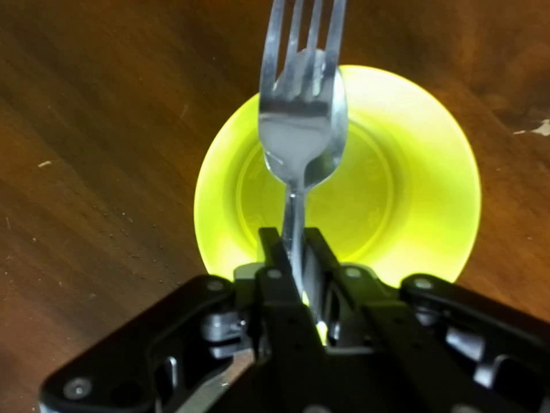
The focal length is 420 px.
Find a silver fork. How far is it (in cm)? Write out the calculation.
Position in the image: (295, 129)
Opposite edges: (262, 145), (345, 145)
Apparent size = 345 - 262 = 83 px
Physical size ≈ 3.4 cm
Depth = focal length * physical size / apparent size = 420 * 3.4 / 83 = 17.2 cm
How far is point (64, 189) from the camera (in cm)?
23.0
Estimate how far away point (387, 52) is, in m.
0.210
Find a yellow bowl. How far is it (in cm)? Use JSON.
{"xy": [446, 178], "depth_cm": 18.8}
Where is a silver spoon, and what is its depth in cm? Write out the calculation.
Position in the image: (332, 158)
Opposite edges: (258, 132), (346, 132)
Apparent size = 346 - 258 = 88 px
Physical size ≈ 3.6 cm
Depth = focal length * physical size / apparent size = 420 * 3.6 / 88 = 17.2 cm
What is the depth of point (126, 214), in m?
0.232
